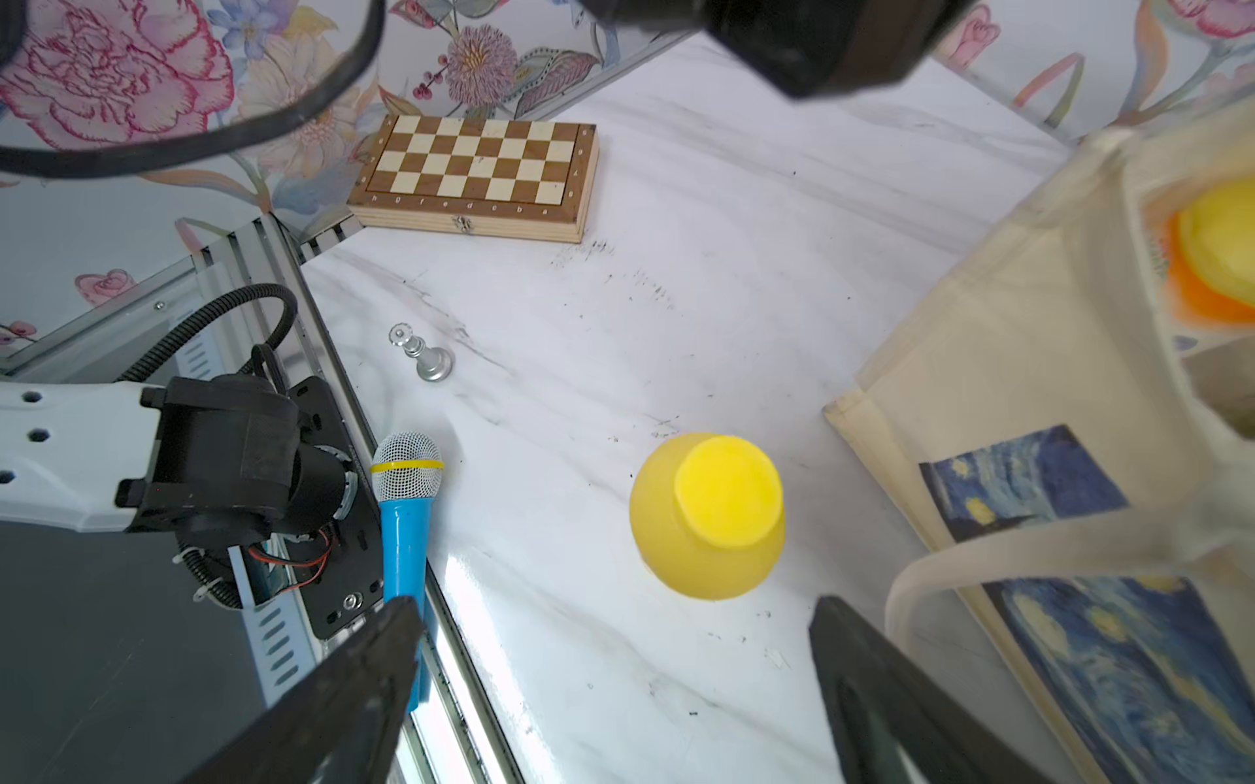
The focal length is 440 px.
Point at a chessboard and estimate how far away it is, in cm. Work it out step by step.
Pixel: (499, 178)
Opposite edges: (363, 166), (591, 184)
Size in pixels = √((591 − 363)² + (184 − 166)²) = 229 px
Physical size ≈ 24.3 cm
Distance from the camera = focal length × physical size / size in pixels = 440 × 24.3 / 229 = 46.7 cm
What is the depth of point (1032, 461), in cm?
18.4
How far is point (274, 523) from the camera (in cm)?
30.5
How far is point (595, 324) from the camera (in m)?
0.407
